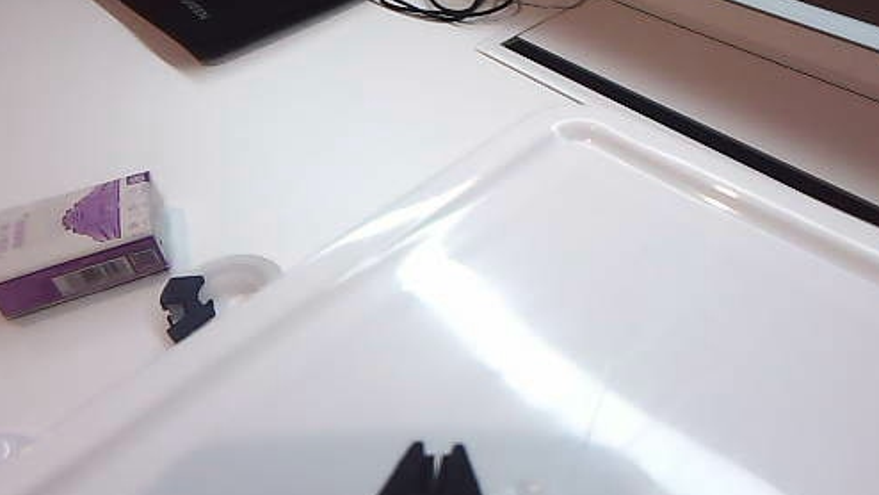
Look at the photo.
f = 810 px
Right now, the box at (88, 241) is 0.33 meters from the gripper tips.
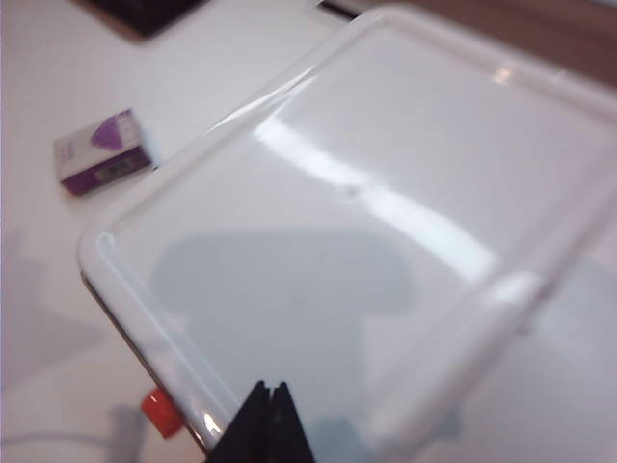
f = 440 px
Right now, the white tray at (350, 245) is 0.05 meters from the gripper tips.
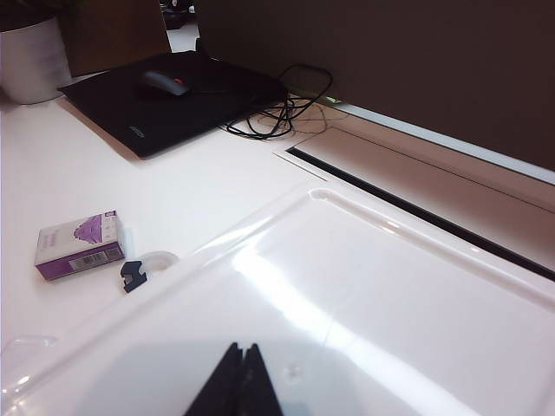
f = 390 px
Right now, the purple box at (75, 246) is 0.33 meters from the gripper tips.
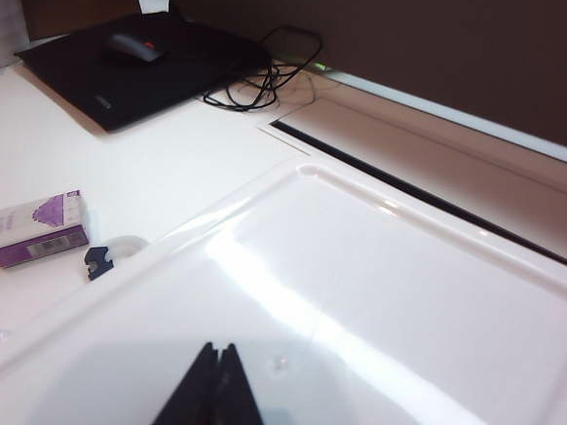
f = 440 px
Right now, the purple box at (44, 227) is 0.33 meters from the gripper tips.
